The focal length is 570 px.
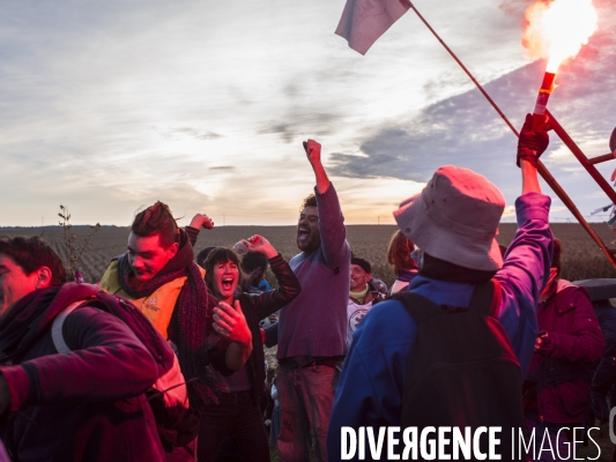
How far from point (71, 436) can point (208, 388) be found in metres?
1.27

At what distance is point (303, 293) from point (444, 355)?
2879mm

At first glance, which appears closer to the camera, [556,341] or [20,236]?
[20,236]

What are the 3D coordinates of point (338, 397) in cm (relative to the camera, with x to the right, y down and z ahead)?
(10, 57, 195)

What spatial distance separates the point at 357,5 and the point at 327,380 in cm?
289

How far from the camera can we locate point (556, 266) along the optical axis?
426 cm

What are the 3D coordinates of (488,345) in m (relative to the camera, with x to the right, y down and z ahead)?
(0.59, 0.38, 1.87)

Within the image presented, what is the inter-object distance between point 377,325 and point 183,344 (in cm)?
177

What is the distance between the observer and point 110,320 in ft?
6.78

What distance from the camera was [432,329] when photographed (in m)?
1.82

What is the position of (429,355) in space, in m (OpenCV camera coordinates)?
(0.38, 0.39, 1.78)

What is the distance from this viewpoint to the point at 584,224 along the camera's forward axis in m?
3.11

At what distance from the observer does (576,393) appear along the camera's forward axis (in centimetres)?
409

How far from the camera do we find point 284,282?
447 centimetres

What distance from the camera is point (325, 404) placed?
433cm

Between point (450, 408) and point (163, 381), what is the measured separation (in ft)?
4.01

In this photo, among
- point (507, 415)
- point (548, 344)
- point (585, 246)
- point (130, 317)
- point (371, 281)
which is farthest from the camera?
point (585, 246)

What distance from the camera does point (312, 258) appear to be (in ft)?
15.7

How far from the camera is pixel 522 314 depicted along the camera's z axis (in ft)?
7.20

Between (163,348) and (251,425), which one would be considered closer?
(163,348)

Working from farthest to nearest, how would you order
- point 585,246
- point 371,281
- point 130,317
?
point 585,246
point 371,281
point 130,317

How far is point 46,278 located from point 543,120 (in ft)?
8.00

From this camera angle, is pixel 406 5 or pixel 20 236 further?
pixel 406 5
